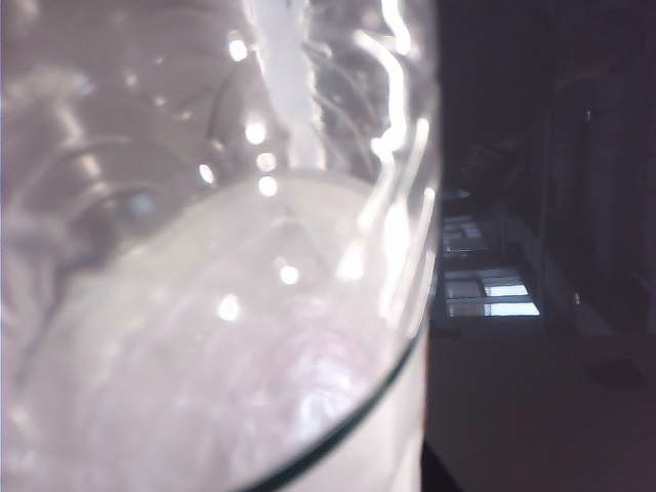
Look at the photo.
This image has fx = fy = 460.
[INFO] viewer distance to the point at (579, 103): 45.3 cm
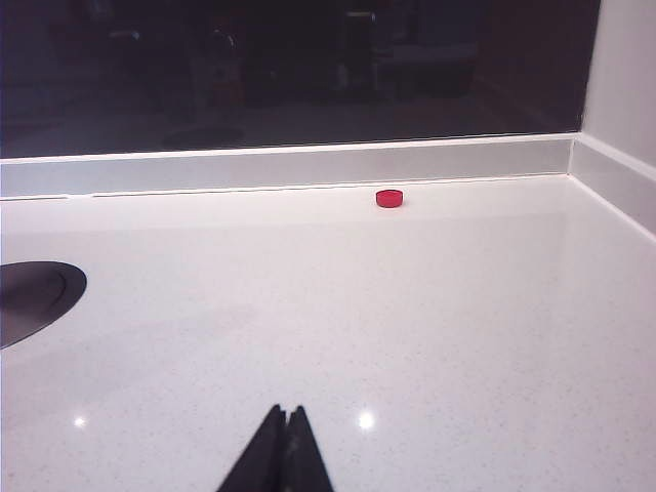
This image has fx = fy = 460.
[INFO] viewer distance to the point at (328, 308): 35.8 cm
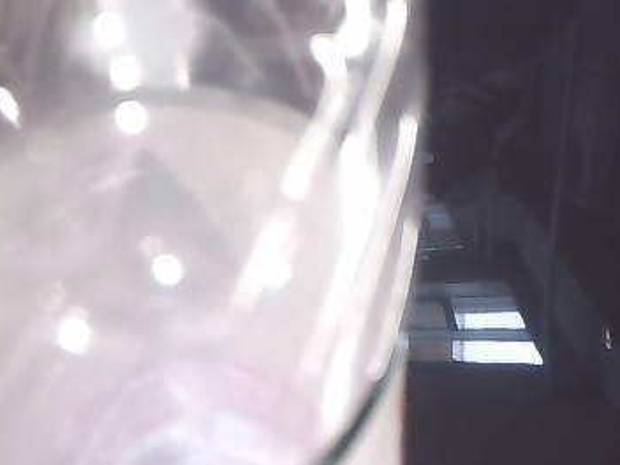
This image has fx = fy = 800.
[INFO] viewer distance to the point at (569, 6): 47.6 cm
